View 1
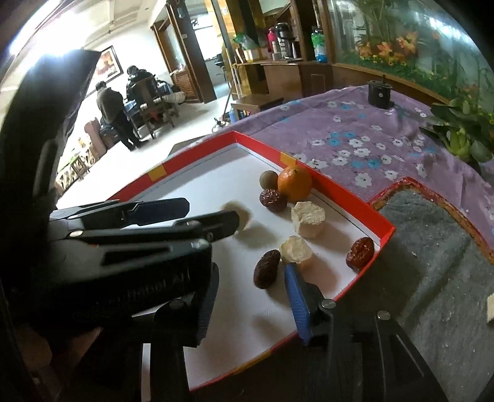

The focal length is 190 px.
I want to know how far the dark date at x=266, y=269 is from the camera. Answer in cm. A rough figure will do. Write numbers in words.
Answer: Thirteen centimetres
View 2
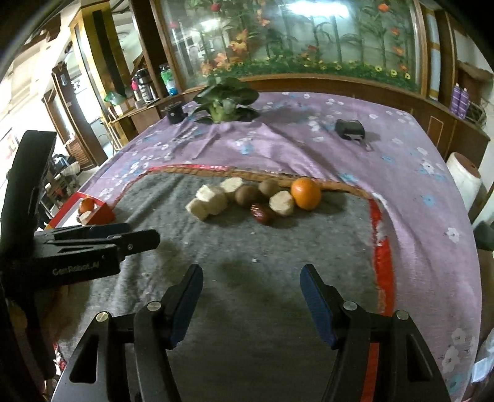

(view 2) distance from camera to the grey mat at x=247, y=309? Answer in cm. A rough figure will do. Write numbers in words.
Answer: Fourteen centimetres
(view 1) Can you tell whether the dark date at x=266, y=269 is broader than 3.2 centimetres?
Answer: Nope
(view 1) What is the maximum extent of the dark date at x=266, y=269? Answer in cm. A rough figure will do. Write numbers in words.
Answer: Three centimetres
